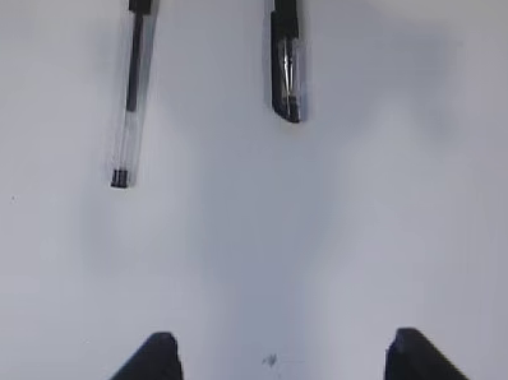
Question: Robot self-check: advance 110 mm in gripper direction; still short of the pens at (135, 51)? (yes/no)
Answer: Yes.

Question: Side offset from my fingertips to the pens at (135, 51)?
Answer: 2.5 in left.

